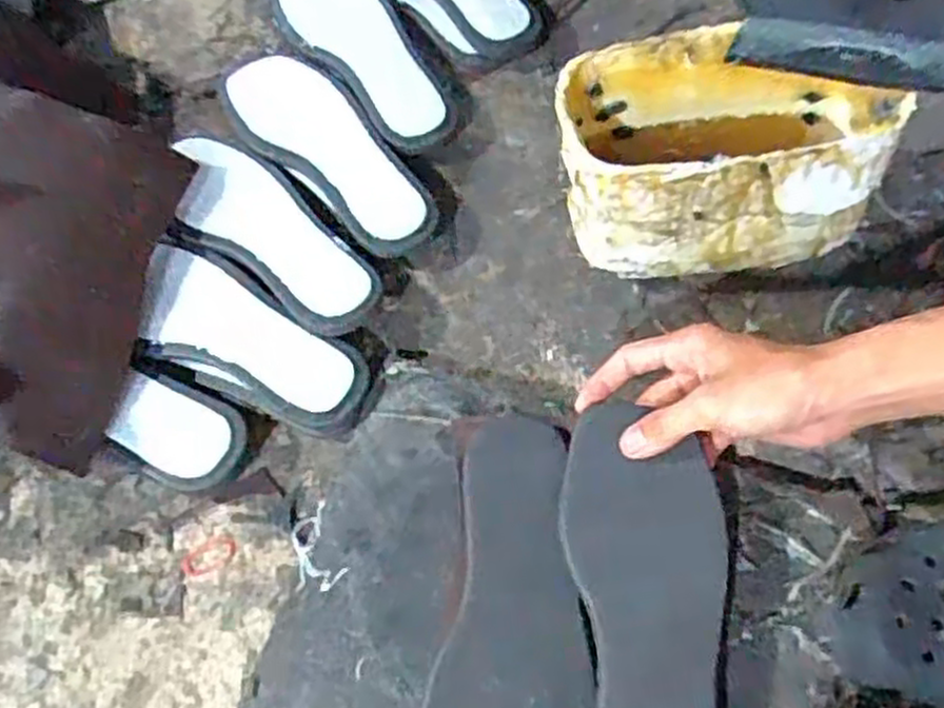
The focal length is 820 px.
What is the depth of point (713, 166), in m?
0.492
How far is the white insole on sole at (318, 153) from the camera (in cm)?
65.2
